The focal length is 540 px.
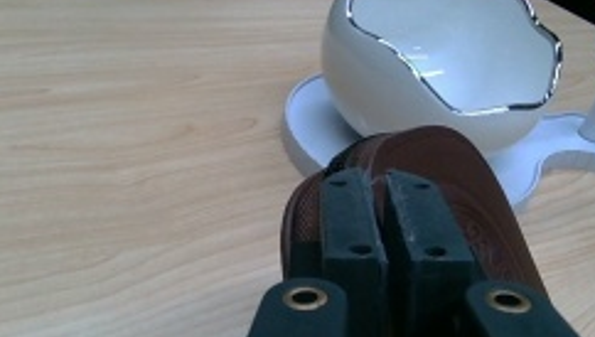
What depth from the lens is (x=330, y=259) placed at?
0.08 metres

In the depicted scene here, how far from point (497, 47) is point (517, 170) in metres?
0.08

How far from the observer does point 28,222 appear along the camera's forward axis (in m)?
0.25

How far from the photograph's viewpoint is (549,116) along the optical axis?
396 millimetres

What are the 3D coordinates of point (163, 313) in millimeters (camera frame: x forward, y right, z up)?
(224, -56, -61)

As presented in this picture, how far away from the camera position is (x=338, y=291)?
73mm

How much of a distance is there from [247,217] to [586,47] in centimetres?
48.5

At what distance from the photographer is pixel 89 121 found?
1.061 ft

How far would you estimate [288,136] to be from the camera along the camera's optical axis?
12.77 inches

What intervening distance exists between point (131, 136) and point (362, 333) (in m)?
0.27

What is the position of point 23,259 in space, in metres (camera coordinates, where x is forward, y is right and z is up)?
(0.235, -0.119, -0.040)

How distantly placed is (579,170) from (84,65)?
35.1 cm

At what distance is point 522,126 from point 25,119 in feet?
0.91

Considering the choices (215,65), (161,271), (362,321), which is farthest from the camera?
(215,65)

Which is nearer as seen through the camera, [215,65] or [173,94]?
[173,94]

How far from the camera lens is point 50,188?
272 mm

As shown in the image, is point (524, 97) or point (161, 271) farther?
point (524, 97)

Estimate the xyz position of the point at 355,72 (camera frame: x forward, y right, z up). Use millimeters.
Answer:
(276, 30, 49)

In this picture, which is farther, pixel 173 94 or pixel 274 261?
pixel 173 94

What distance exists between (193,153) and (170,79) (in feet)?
0.29

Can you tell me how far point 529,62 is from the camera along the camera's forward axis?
314 millimetres

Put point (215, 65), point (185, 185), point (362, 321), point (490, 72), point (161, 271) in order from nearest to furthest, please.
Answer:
1. point (362, 321)
2. point (161, 271)
3. point (185, 185)
4. point (490, 72)
5. point (215, 65)

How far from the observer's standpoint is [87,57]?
15.08 inches
